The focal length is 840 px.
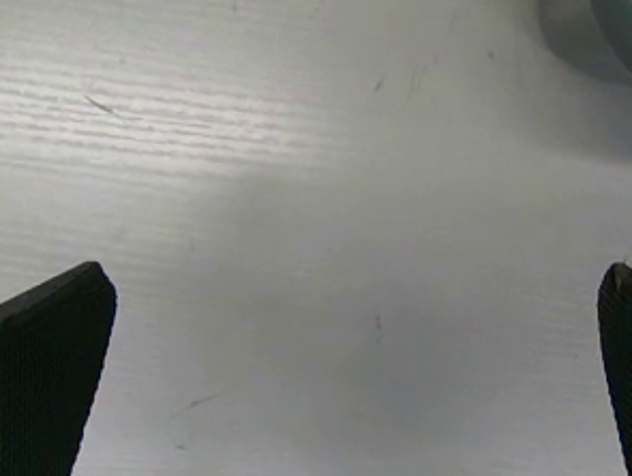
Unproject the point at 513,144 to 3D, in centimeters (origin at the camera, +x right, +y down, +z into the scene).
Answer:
(8.6, -4.1, 36.2)

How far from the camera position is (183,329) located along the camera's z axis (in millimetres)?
356

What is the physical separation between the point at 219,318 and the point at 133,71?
0.352 ft

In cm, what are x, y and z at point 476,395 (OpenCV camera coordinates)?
(7.0, 6.8, 36.8)

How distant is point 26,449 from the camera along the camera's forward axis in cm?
11.9

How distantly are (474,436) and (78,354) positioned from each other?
0.864 ft

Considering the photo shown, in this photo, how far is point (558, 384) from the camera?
14.58 inches

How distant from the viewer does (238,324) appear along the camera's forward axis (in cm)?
35.8

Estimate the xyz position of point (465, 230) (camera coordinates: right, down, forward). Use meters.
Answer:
(0.065, -0.003, 0.363)

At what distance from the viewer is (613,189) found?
367mm

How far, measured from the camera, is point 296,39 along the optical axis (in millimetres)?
351

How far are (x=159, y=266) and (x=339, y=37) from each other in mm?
121

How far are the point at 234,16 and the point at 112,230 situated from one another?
0.332ft

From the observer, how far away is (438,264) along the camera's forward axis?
36.3cm

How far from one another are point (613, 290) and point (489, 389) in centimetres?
24.2

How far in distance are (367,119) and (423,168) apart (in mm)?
32

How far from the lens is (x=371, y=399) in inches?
14.34

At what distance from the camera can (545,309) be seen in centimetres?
36.8
